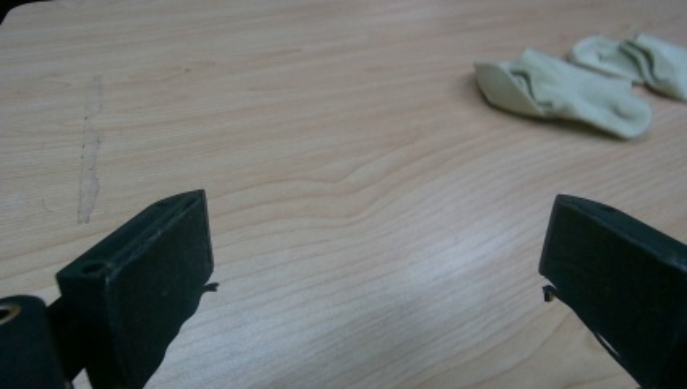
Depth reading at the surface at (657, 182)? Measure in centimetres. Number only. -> 19.5
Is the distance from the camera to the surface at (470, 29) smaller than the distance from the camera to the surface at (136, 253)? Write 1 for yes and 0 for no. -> 0
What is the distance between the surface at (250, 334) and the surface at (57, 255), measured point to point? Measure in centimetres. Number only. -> 9.5
